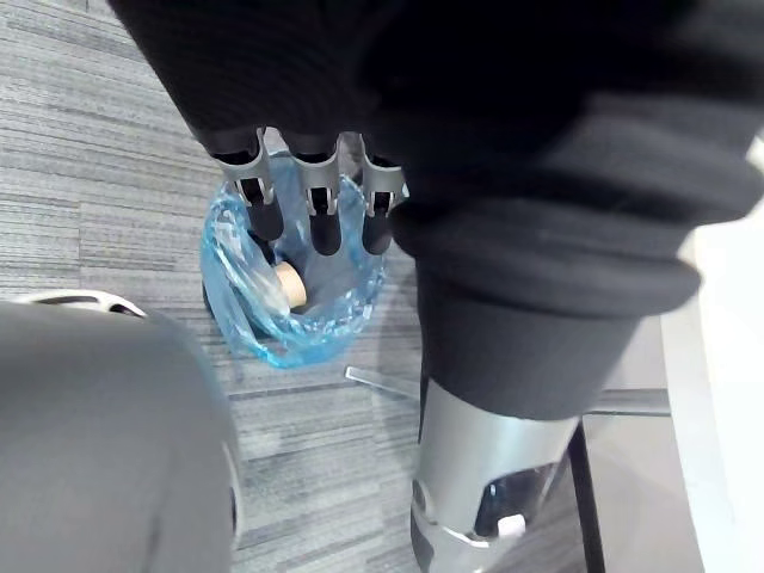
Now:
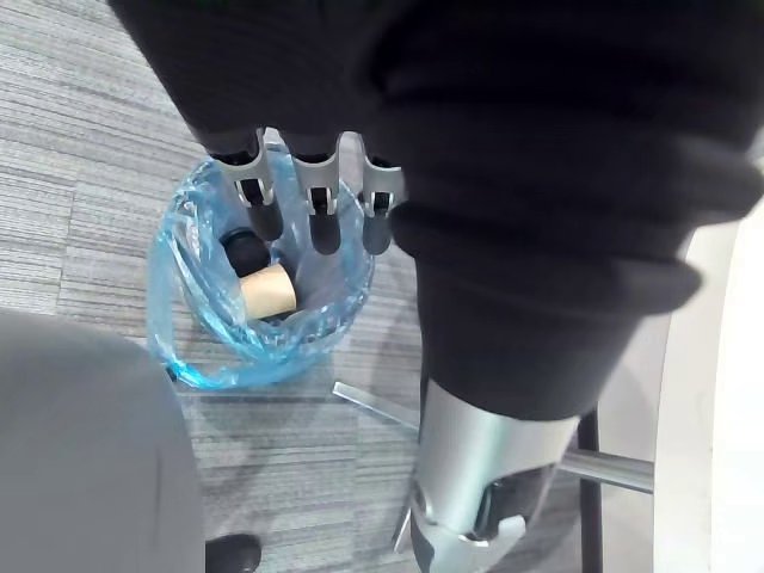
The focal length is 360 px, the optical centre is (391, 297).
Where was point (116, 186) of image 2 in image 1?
[119, 204]
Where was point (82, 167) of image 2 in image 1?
[83, 188]
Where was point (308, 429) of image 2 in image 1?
[329, 413]
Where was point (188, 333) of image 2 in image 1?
[206, 338]
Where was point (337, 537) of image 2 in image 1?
[367, 508]
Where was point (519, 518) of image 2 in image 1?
on the gripper
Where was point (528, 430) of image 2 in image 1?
on the gripper
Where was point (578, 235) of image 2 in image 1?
on the gripper
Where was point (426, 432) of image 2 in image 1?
on the gripper
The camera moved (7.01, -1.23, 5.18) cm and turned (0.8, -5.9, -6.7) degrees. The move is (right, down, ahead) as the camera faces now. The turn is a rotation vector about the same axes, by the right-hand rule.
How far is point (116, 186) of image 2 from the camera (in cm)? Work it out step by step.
Same point in image 1: (119, 204)
Lens distortion: small
With the camera's turn undone = (119, 204) rotated by (-0.8, 5.9, 6.7) degrees = (185, 188)
Shift in x = 185 − 116 = 69 px
Pixels from centre = 185 − 391 = -206 px
Depth = (focal length × move right − pixels from centre × move ahead) / shift = (360 × 7.01 − (-206) × 5.18) / 69 = (2523.6 − (-1067.08)) / 69 = 3590.68 / 69 = 52.0 cm
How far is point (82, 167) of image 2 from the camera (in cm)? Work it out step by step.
Same point in image 1: (83, 188)
Lens distortion: small
With the camera's turn undone = (83, 188) rotated by (-0.8, 5.9, 6.7) degrees = (156, 171)
Shift in x = 156 − 82 = 74 px
Pixels from centre = 156 − 391 = -235 px
Depth = (focal length × move right − pixels from centre × move ahead) / shift = (360 × 7.01 − (-235) × 5.18) / 74 = (2523.6 − (-1217.3)) / 74 = 3740.9 / 74 = 50.6 cm
